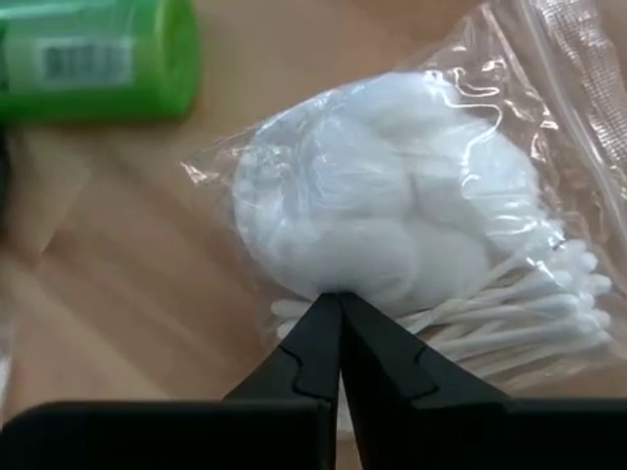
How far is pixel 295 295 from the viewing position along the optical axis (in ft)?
0.40

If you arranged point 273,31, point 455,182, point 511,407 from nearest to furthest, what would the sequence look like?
point 511,407, point 455,182, point 273,31

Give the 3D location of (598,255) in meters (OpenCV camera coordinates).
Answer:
(0.078, 0.006, 0.117)

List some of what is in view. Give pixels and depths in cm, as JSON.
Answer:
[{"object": "swabs", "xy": [530, 311], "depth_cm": 10.4}]

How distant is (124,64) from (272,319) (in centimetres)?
8.5

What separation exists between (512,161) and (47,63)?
131 mm

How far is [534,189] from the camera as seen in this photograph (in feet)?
0.35

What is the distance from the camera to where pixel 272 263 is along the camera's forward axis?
0.11 m

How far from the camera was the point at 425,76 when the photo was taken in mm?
110

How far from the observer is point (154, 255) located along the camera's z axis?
0.14m

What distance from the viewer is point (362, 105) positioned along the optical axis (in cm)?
10.8

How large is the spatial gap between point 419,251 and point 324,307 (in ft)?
0.09

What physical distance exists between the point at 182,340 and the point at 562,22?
14.8 cm

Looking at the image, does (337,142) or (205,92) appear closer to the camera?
(337,142)

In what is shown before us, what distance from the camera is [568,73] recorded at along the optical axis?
12.0cm

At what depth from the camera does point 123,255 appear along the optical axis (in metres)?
0.14

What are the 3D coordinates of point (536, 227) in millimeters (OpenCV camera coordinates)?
(54, -2, 104)

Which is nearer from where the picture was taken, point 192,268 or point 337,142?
point 337,142
